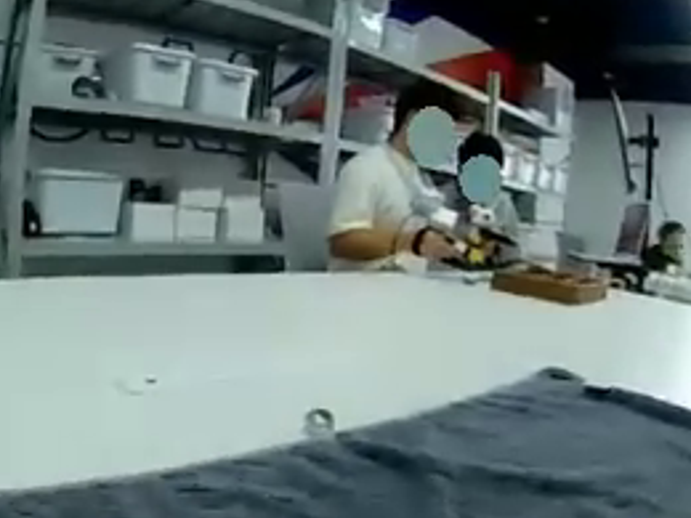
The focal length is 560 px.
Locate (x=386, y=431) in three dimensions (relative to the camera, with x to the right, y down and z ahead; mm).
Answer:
(33, 131, 416)

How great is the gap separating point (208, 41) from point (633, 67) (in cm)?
445.3

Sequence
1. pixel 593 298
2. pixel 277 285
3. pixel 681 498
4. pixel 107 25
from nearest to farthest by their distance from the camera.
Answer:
pixel 681 498
pixel 277 285
pixel 593 298
pixel 107 25

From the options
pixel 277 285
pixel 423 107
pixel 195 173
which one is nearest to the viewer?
pixel 277 285

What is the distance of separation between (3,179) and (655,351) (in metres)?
2.459

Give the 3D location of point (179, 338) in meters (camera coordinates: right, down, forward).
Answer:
(-0.194, 0.093, 0.636)

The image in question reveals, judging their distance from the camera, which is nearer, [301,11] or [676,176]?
[301,11]

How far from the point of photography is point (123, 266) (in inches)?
104.44

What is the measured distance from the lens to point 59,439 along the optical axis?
0.332m

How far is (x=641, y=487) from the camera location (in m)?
0.342

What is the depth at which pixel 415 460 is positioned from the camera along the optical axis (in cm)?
36.0

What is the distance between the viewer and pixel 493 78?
3.863 m

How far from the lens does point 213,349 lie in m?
0.613

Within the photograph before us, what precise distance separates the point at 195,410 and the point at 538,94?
5.454 meters

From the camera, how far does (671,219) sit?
5435 millimetres

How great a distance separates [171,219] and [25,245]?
763 mm

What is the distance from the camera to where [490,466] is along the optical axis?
1.186ft

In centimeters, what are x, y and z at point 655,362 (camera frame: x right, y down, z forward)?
(49.4, 15.1, 78.3)

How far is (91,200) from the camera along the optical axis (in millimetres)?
2222

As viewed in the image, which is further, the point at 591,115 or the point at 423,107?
the point at 591,115

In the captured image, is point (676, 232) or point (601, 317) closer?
point (601, 317)

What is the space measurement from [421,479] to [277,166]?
312.1cm

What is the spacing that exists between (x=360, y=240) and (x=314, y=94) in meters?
1.947
